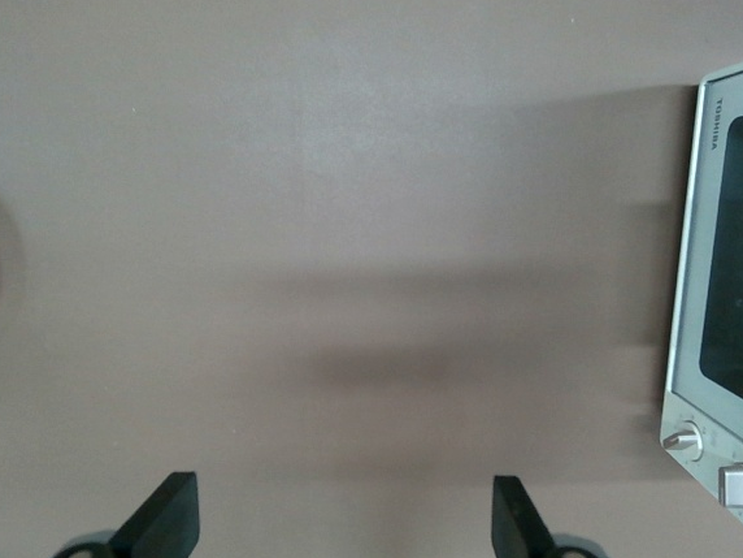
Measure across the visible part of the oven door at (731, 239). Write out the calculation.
Physical span ≈ 29.5 cm
Edges: (731, 74), (731, 431)
Apparent span = 431 - 74 = 357 px
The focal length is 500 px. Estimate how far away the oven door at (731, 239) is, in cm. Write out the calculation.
Distance from the camera = focal length · physical span / apparent span = 500 · 29.5 / 357 = 41.3 cm
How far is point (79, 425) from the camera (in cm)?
54.6
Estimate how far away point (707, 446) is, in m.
0.45
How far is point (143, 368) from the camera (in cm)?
53.1
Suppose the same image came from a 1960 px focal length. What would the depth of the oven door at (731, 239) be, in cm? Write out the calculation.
Distance from the camera = focal length · physical span / apparent span = 1960 · 29.5 / 357 = 162.0 cm
